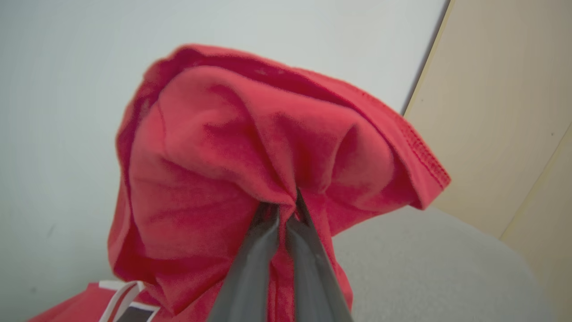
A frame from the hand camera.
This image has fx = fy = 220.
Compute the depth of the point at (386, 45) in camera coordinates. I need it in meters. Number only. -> 0.576
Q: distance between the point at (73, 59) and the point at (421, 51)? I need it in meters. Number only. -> 0.924
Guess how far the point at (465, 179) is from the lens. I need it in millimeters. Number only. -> 823
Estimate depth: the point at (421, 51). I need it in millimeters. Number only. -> 731
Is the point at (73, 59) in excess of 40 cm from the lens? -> No.
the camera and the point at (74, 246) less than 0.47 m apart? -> Yes.
